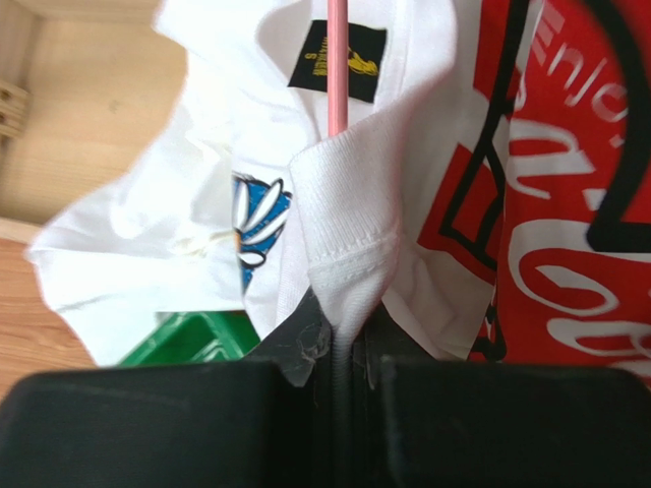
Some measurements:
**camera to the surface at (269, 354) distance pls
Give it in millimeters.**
86

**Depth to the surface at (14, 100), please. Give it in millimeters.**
435

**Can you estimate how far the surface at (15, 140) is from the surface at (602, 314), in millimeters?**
520

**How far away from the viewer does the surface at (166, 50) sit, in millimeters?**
407

